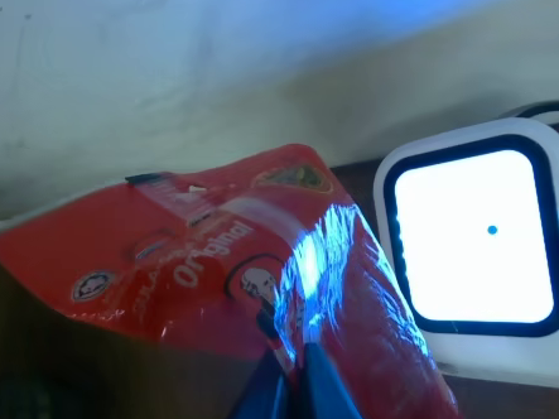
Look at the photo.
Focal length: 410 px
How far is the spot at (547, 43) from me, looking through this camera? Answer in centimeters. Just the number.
18.4

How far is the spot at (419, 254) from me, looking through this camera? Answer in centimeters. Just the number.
19.2

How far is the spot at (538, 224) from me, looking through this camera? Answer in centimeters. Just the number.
16.0

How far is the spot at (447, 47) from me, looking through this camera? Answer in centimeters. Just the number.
19.5

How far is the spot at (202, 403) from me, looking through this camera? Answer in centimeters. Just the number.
37.0

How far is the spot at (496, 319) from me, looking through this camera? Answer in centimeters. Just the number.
17.1

